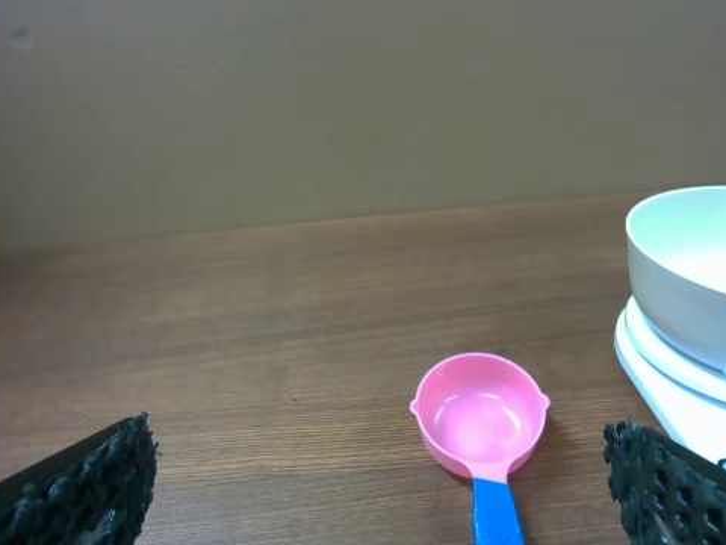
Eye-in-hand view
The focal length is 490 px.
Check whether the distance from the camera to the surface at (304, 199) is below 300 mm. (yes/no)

No

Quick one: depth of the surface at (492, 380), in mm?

The surface at (492, 380) sits about 307 mm away.

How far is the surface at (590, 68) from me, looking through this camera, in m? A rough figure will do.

Roughly 0.53 m.

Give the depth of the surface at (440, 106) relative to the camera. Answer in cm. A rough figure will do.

About 56 cm from the camera.

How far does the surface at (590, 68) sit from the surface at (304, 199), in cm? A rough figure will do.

36 cm

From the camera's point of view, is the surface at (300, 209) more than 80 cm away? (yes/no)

No

